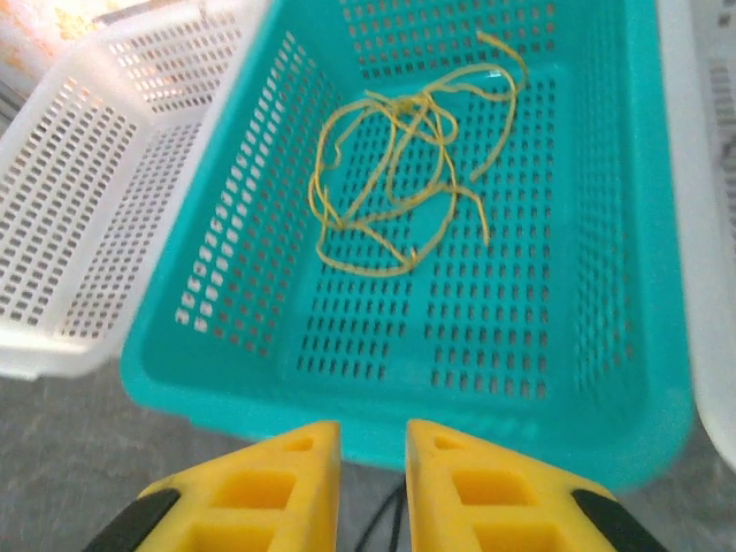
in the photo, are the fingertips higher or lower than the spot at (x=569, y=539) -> The fingertips are higher in the photo.
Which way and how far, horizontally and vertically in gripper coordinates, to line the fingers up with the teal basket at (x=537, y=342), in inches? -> Shift 3.9 in to the right and 3.3 in down.
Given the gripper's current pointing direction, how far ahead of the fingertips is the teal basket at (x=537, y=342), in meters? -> Still 0.156 m.
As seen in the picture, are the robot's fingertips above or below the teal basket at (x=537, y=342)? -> In the picture, the robot's fingertips are below the teal basket at (x=537, y=342).
